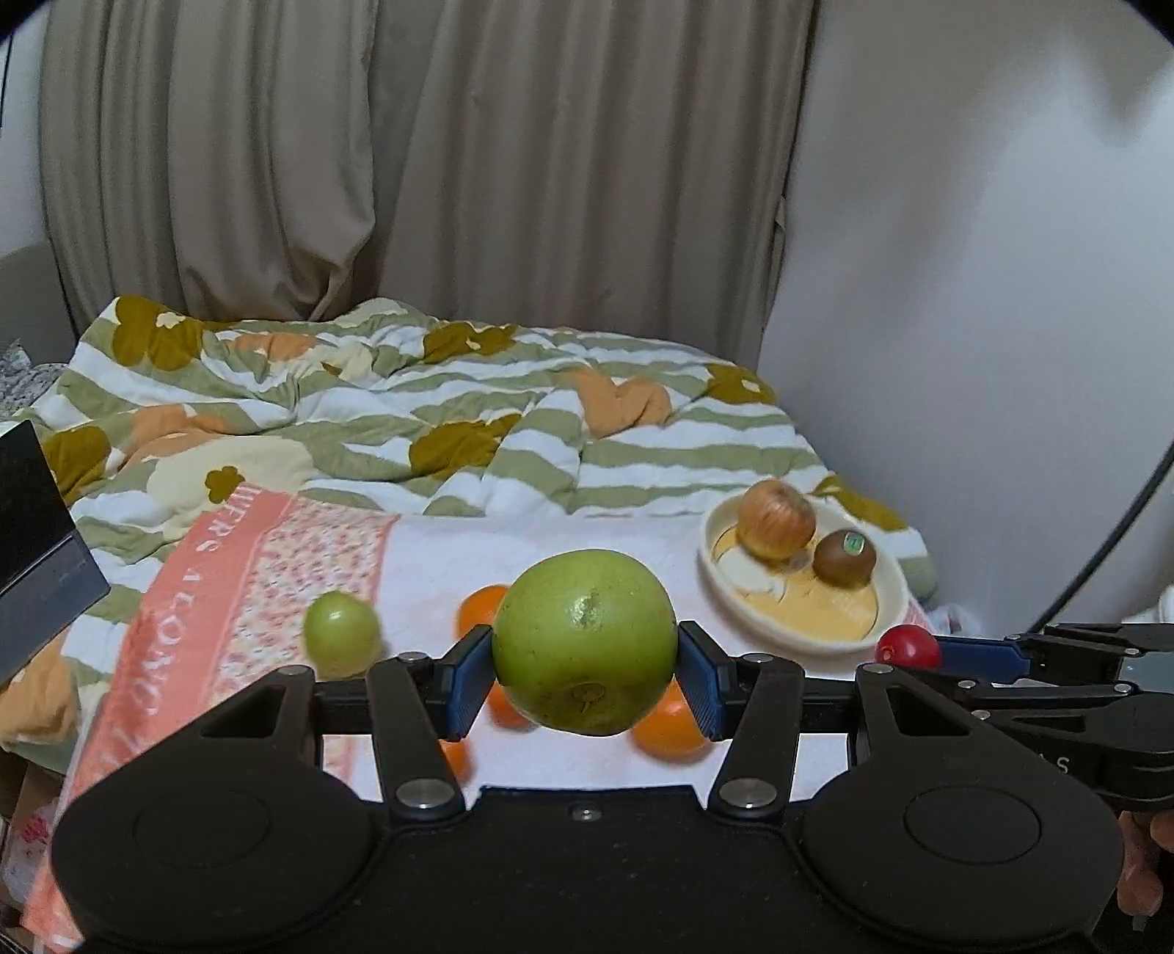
the big green apple z-depth: 13cm
the big green apple span across: 5cm
the red tomato seen at (908,646) to the big green apple seen at (585,643) dist: 15cm
